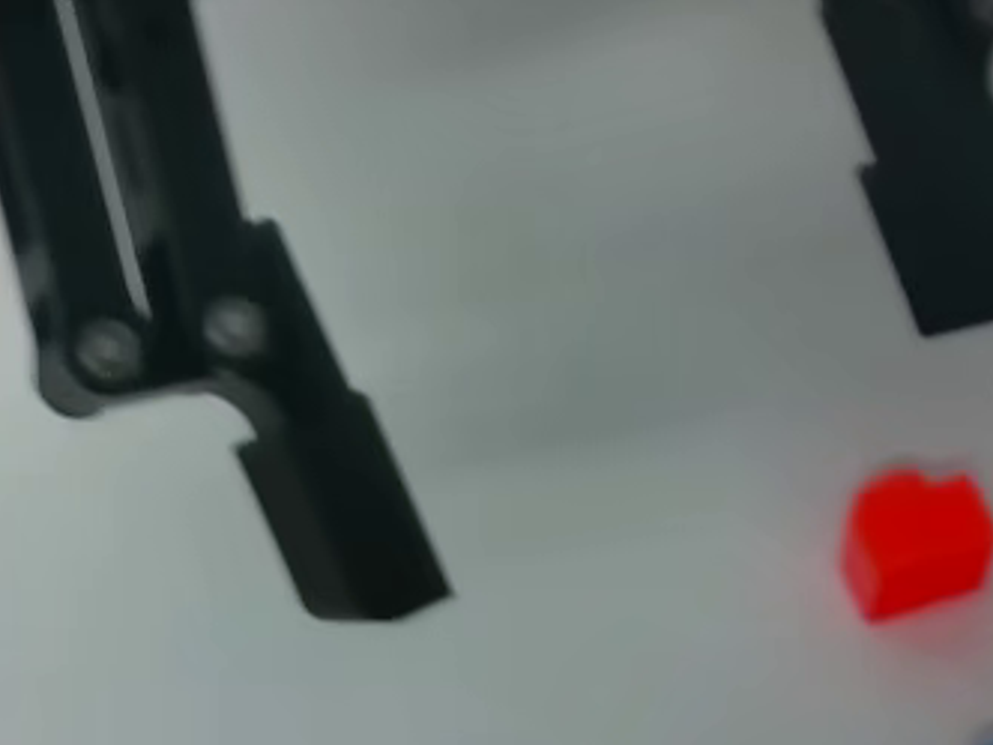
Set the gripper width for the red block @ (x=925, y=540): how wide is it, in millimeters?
18 millimeters
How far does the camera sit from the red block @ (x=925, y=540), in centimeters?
21.8 centimeters
